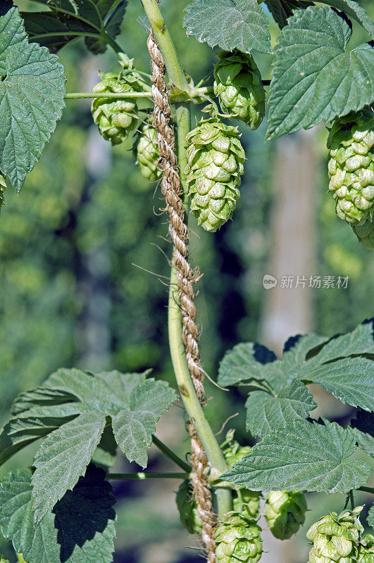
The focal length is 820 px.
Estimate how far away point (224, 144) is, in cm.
30.0
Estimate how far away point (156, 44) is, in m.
0.321
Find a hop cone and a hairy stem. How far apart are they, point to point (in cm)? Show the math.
Hop cone: at (213, 172), depth ≈ 29.9 cm
Hairy stem: at (146, 476), depth ≈ 34.1 cm
Difference across the image ≈ 12.3 cm
Depth difference = 34.1 − 29.9 = 4.2 cm
Total distance = √(difference across the image² + depth difference²) = √(12.3² + 4.2²) = 13.0 cm
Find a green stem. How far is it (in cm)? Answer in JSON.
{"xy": [191, 395], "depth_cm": 33.5}
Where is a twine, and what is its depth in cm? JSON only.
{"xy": [185, 279], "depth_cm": 33.1}
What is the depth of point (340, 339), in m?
0.373
